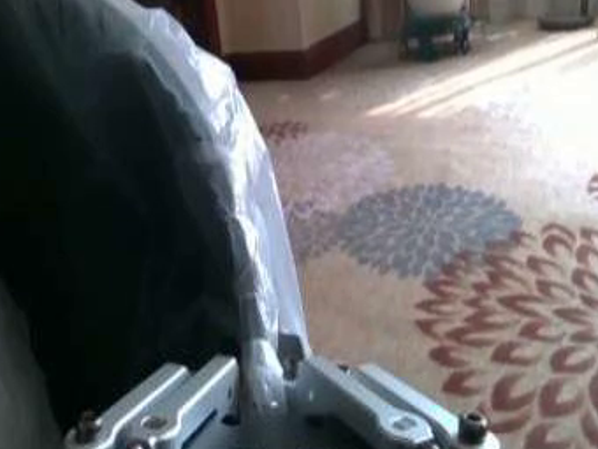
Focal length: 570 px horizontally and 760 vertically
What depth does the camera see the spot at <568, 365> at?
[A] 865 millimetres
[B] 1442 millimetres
[A]
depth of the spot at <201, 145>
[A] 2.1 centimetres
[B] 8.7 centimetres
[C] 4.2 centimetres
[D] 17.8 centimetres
[D]
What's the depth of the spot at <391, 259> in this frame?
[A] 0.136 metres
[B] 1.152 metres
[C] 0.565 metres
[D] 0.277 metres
[B]
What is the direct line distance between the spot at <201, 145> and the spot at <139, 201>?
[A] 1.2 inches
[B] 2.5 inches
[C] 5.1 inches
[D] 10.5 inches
[A]
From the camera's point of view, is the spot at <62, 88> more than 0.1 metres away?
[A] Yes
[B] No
[A]
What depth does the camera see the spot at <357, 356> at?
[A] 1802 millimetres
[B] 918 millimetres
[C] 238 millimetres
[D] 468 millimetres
[B]
